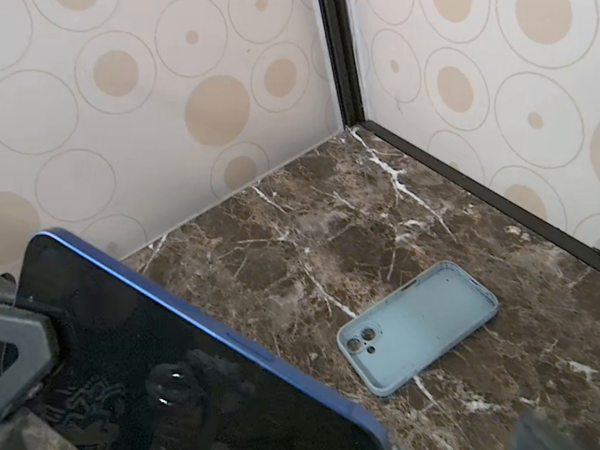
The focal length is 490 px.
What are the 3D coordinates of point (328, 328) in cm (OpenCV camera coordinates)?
(2.8, 9.7, 51.9)

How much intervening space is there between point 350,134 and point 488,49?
0.875 ft

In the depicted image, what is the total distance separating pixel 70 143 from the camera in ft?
2.04

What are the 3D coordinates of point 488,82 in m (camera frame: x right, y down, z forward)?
(0.211, -0.153, 0.550)

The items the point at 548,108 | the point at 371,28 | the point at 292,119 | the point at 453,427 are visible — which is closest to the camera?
the point at 453,427

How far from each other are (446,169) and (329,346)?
0.30m

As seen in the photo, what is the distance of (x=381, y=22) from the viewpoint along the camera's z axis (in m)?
0.66

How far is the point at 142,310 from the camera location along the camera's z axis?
0.557 ft

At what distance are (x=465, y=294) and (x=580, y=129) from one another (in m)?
0.19

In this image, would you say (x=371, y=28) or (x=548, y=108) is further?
(x=371, y=28)

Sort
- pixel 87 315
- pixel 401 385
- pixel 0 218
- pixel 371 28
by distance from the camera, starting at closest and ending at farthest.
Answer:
1. pixel 87 315
2. pixel 401 385
3. pixel 0 218
4. pixel 371 28

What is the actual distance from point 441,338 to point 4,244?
0.56m

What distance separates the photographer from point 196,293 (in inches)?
23.46

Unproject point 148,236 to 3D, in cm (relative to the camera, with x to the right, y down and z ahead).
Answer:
(-23.9, 1.6, 75.1)

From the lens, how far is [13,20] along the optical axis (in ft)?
1.71

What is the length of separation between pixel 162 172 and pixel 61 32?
230 mm

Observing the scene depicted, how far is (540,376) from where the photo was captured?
1.440 ft

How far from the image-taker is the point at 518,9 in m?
0.47

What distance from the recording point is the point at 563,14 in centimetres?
43.6

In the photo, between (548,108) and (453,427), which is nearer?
(453,427)

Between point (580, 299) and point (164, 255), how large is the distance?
0.48 meters

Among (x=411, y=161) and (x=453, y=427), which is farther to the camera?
(x=411, y=161)

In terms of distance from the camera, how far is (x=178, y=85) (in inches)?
25.99
